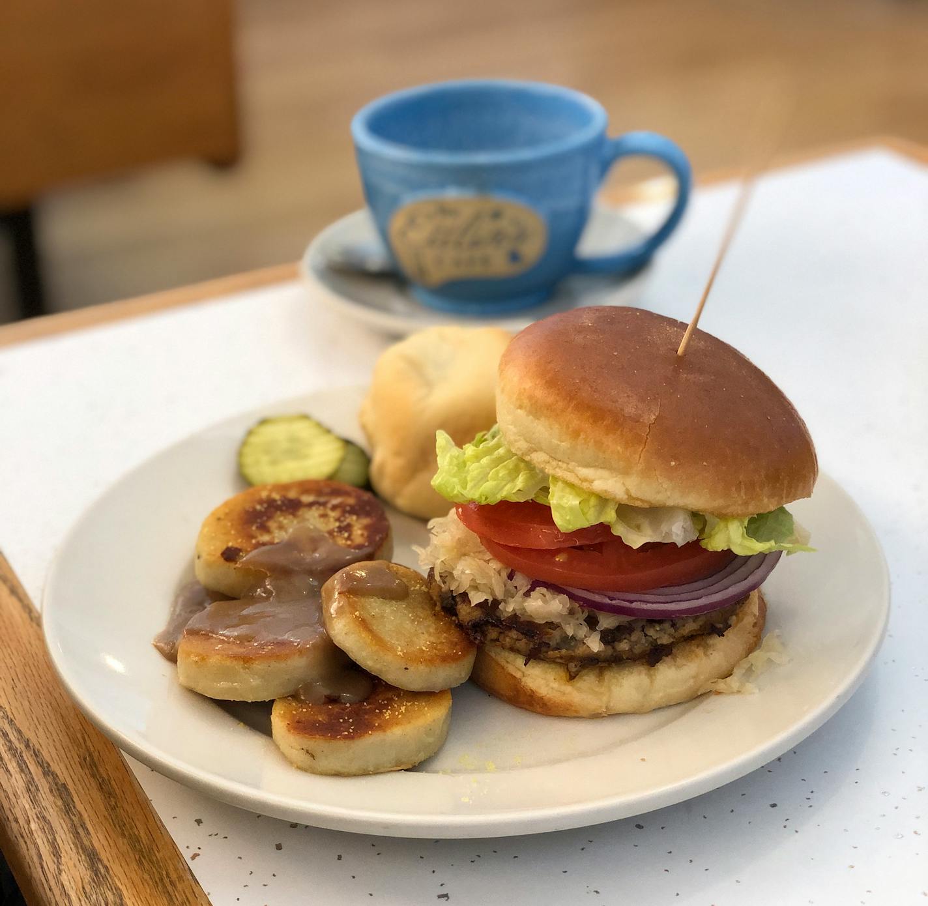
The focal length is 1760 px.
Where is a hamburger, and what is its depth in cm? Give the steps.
Location: (617, 515)
Edge pixels: (534, 710), (695, 332)
Size in pixels = √((695 − 534)² + (710 − 332)²) = 411 px
Actual size ≈ 12.9 cm
Distance = focal length × actual size ÷ size in pixels = 1760 × 12.9 ÷ 411 = 55.2 cm
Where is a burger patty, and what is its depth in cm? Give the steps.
Location: (577, 650)
Edge pixels: (444, 608), (722, 633)
Size in pixels = √((722 − 444)² + (633 − 608)²) = 279 px
Actual size ≈ 8.9 cm
Distance = focal length × actual size ÷ size in pixels = 1760 × 8.9 ÷ 279 = 56.1 cm
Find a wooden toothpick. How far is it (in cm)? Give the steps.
Location: (762, 157)
Edge pixels: (680, 356), (783, 90)
Size in pixels = √((783 − 680)² + (356 − 90)²) = 285 px
Actual size ≈ 8.9 cm
Distance = focal length × actual size ÷ size in pixels = 1760 × 8.9 ÷ 285 = 55.0 cm
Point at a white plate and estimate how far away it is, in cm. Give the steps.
Location: (485, 733)
Edge pixels: (50, 636), (836, 707)
Size in pixels = √((836 − 50)² + (707 − 636)²) = 789 px
Actual size ≈ 24.3 cm
Distance = focal length × actual size ÷ size in pixels = 1760 × 24.3 ÷ 789 = 54.2 cm
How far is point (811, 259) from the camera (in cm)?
93.6
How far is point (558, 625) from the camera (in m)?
0.56
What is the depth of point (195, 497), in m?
0.66
